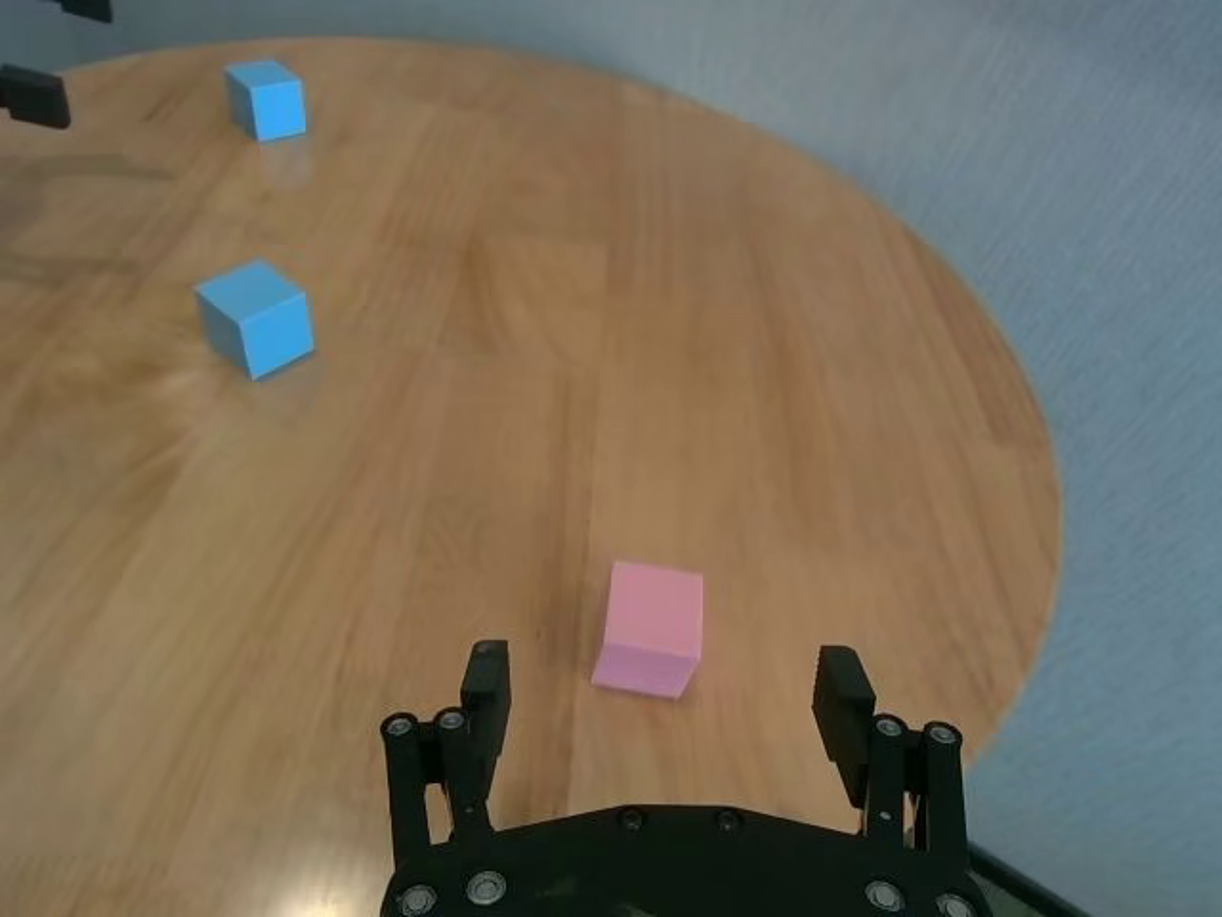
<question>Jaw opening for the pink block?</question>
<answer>2.9 centimetres</answer>
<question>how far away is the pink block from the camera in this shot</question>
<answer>23.6 centimetres</answer>
